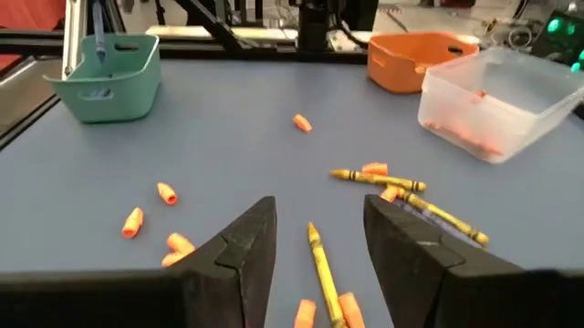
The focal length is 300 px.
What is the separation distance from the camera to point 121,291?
3.4 cm

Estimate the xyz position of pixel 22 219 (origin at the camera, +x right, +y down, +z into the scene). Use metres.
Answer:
(-0.226, 0.047, 0.246)

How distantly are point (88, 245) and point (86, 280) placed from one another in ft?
0.796

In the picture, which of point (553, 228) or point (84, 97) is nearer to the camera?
point (553, 228)

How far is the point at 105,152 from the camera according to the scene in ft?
1.042

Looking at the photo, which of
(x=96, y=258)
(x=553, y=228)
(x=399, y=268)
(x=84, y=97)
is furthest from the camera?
(x=84, y=97)

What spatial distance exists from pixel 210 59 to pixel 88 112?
24.0 cm

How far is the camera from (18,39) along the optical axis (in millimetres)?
508

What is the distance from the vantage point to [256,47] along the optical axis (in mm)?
513

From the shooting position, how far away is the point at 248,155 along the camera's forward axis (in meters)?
0.323

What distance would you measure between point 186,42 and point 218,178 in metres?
0.353

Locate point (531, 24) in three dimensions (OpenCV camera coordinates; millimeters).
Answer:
(2920, -1693, 3567)

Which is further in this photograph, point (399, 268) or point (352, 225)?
point (352, 225)

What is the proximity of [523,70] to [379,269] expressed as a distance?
1.531 feet

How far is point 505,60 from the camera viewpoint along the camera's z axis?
16.80 inches

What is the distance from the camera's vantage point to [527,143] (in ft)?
1.124

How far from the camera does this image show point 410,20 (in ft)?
13.541

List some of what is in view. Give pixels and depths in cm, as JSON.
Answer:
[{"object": "yellow crayon", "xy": [322, 271], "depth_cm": 21.4}]
